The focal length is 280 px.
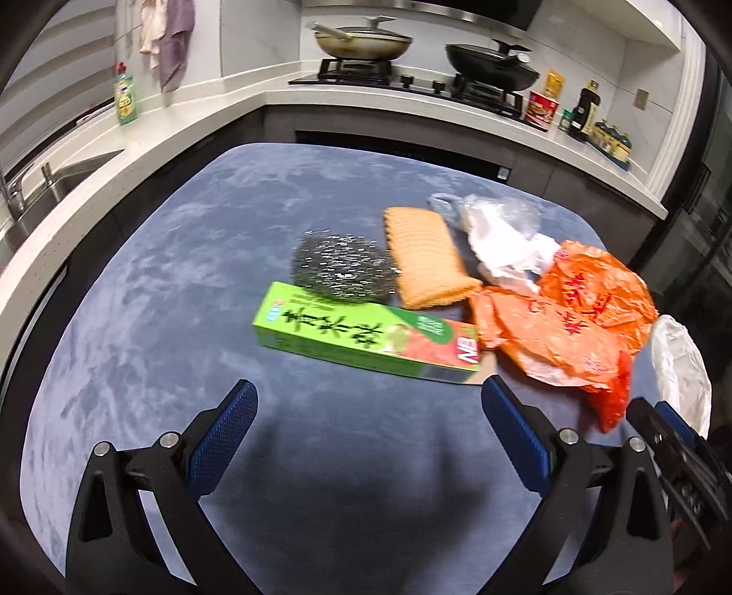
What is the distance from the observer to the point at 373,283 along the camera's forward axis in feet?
0.617

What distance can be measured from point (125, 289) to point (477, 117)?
2.431 feet

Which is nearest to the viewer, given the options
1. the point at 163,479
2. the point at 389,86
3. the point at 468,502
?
the point at 163,479

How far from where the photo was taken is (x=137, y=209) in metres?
0.319

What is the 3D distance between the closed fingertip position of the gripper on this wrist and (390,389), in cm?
6.1

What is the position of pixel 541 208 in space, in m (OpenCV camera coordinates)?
(0.291, -0.147, 0.388)

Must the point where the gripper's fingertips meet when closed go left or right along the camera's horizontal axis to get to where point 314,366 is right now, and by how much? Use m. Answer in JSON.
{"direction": "left", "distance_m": 0.036}

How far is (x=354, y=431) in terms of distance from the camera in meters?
0.163

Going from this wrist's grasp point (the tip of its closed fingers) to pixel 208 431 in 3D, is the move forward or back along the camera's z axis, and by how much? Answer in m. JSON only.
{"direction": "back", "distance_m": 0.058}

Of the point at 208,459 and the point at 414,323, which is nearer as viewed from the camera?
the point at 208,459

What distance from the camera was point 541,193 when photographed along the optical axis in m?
0.657

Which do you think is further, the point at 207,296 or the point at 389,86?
the point at 389,86

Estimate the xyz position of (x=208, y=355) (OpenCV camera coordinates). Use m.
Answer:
(-0.118, 0.043, 0.182)

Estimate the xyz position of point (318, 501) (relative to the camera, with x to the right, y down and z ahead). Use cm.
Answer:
(-2.9, 12.0, 13.2)

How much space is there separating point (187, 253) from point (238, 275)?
0.249ft

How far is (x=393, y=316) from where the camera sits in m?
0.186

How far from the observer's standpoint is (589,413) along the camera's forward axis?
0.174 metres

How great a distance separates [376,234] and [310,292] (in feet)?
0.404

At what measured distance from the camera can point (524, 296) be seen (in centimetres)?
20.6

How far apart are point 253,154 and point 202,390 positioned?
389 mm

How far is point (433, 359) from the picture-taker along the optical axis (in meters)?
0.168

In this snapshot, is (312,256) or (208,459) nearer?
(208,459)

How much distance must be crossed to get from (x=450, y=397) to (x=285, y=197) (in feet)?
0.928

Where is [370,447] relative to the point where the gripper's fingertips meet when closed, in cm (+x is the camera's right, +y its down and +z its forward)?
(0.2, 5.8, 2.6)

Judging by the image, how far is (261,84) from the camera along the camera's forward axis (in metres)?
0.634

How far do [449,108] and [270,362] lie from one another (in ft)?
2.165

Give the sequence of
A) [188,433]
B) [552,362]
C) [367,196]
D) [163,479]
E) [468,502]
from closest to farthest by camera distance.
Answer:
[163,479] < [188,433] < [468,502] < [552,362] < [367,196]
